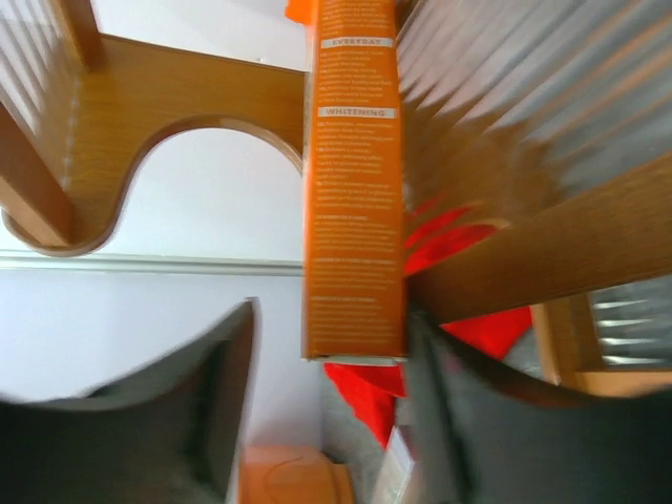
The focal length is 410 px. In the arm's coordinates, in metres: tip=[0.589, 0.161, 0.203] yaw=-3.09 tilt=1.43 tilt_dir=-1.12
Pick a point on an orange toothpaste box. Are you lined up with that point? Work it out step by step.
Orange toothpaste box: pixel (353, 293)
Where the gripper would land if lowered vertically: (671, 323)
Error right in the image ≈ 0.023 m (as if seen from straight overhead; perspective puts the point's pixel left of the landing spot)
Error up in the image ≈ 0.002 m
Image right, in the arm's axes = (cos(yaw), sin(yaw)) = (cos(-3.09), sin(-3.09)) = (-0.999, -0.052)
Image up, in the arm's axes = (-sin(yaw), cos(yaw)) = (0.052, -0.999)
Move = error right · image right + error up · image up = 0.023 · (-0.999, -0.052) + 0.002 · (0.052, -0.999) = (-0.023, -0.003) m
New position = tip + move = (0.589, 0.161) + (-0.023, -0.003) = (0.566, 0.158) m
Distance to move = √((-0.023)² + (-0.003)²) = 0.023 m
Lined up (within 0.02 m)? 0.023 ≥ 0.02, so no
